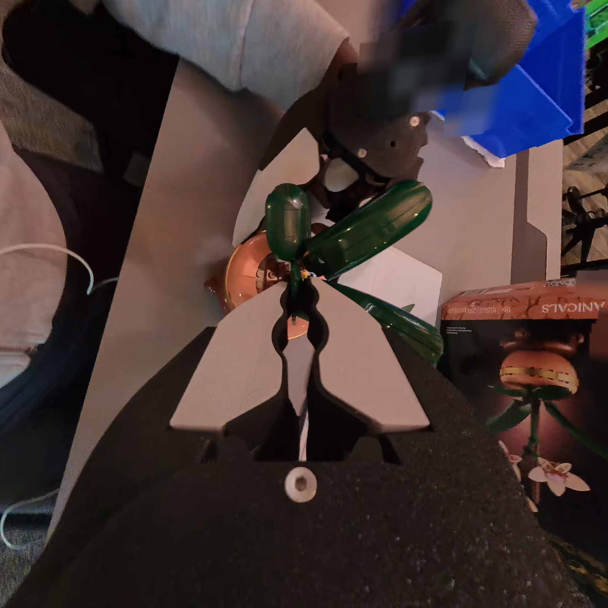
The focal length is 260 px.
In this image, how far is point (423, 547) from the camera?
4.2 cm

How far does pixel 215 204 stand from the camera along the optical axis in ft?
0.786

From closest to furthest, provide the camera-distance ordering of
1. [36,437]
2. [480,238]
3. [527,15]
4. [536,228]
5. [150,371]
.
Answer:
1. [527,15]
2. [150,371]
3. [36,437]
4. [480,238]
5. [536,228]

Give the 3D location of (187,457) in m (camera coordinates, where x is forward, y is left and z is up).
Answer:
(0.057, 0.025, -0.033)

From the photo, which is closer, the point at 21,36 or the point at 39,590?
the point at 39,590

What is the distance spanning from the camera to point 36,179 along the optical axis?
0.767 ft

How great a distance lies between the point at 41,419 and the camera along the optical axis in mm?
252

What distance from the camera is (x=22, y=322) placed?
203mm

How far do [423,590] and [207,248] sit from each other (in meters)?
0.240

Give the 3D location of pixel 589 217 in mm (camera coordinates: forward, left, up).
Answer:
(2007, -2174, 661)

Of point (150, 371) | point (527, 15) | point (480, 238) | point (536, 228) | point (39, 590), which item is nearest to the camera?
point (39, 590)

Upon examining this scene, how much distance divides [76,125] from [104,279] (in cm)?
82.3

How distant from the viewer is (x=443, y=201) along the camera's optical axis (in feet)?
1.295

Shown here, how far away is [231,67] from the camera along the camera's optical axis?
23.2 centimetres

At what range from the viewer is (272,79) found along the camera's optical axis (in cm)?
23.3

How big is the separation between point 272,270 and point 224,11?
210mm

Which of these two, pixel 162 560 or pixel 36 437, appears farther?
pixel 36 437

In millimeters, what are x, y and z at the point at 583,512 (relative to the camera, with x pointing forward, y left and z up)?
(217, -231, -172)

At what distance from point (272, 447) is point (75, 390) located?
0.215 metres

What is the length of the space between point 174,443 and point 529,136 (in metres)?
0.590

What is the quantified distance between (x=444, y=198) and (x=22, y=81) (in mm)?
1134

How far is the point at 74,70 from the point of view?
0.234 metres

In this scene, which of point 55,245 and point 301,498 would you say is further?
point 55,245
